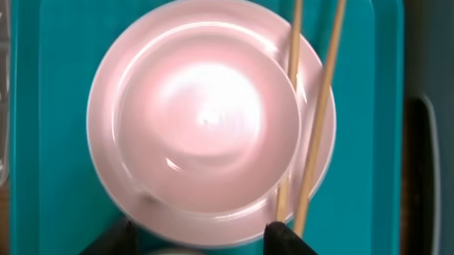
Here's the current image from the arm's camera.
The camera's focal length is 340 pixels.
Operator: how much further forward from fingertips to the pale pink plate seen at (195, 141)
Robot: roughly 158 mm
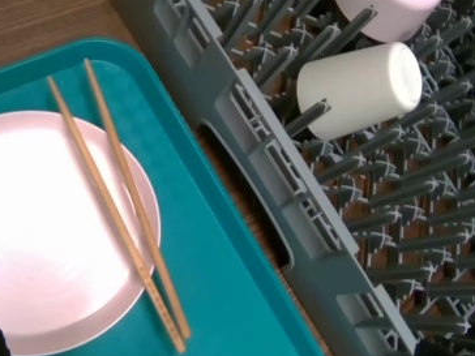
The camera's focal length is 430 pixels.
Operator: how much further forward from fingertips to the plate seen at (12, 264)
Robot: roughly 198 mm
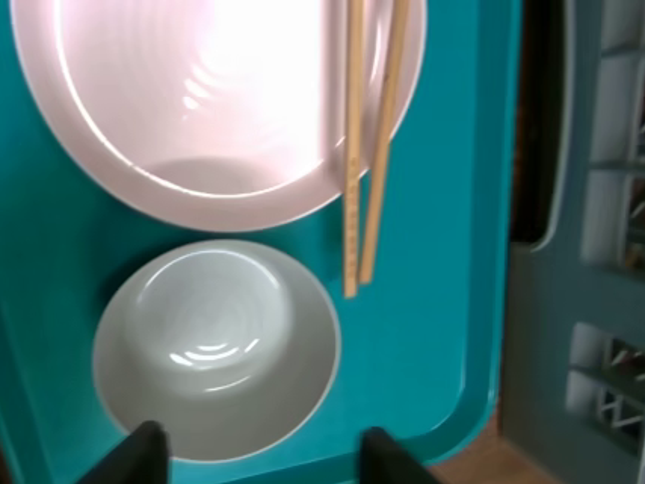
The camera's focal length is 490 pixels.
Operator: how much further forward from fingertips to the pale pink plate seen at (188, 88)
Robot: roughly 180 mm
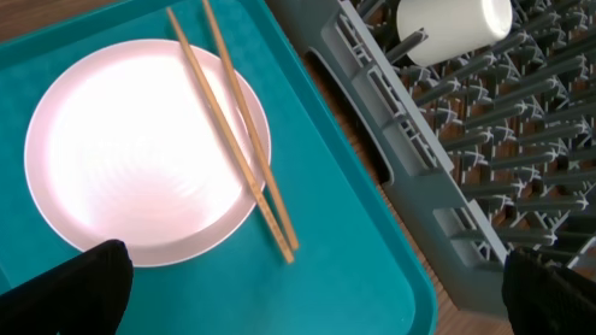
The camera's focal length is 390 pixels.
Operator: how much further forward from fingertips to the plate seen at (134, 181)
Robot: roughly 198 mm
